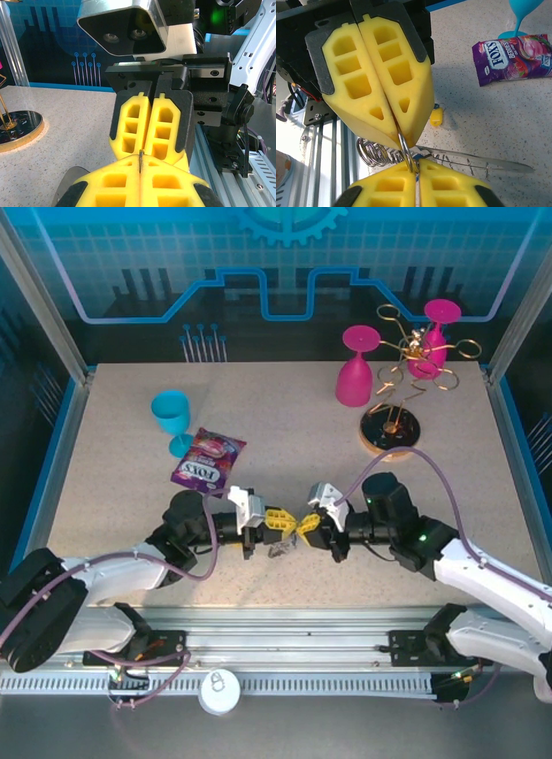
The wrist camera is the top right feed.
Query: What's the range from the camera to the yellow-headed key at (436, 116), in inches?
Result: 12.2
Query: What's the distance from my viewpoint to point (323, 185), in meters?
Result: 0.278
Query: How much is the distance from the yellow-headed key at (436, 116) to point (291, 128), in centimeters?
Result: 31.9
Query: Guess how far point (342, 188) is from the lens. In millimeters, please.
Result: 272
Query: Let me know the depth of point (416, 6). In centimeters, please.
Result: 11.9
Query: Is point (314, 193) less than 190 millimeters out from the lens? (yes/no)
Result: No
